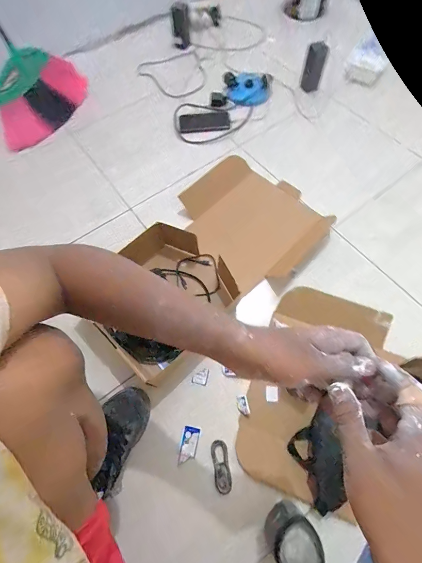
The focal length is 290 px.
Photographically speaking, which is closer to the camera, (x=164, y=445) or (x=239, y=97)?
(x=164, y=445)

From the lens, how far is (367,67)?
3.554 feet

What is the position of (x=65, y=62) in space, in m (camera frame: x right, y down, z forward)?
(-0.554, -0.835, 1.112)

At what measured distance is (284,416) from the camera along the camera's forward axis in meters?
0.648

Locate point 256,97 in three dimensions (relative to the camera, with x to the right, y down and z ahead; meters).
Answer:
(0.173, -0.696, 1.105)

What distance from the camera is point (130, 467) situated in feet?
1.984

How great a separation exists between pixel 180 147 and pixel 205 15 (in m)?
0.809

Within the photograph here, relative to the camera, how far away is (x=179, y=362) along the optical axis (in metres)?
0.671

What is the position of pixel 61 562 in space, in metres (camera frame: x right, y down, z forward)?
(-0.112, 0.209, 0.217)

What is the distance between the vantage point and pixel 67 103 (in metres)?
1.270

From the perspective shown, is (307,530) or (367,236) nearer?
(307,530)

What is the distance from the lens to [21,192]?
1021mm

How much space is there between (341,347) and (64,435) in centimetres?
27.5

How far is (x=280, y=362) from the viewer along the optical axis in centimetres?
27.3

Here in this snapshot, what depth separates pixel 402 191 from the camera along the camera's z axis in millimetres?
895

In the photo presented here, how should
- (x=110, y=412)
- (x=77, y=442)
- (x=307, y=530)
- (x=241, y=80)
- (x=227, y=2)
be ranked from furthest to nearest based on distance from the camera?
(x=227, y=2)
(x=241, y=80)
(x=110, y=412)
(x=307, y=530)
(x=77, y=442)

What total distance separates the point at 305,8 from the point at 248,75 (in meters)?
0.529

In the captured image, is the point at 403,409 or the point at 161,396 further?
the point at 161,396

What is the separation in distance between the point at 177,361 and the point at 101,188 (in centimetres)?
68.9

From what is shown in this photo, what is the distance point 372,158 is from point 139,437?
104.5 cm

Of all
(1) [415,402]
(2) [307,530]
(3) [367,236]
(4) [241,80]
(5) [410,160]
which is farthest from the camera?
(4) [241,80]

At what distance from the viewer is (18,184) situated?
960mm

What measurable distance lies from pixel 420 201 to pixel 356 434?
2.952 feet
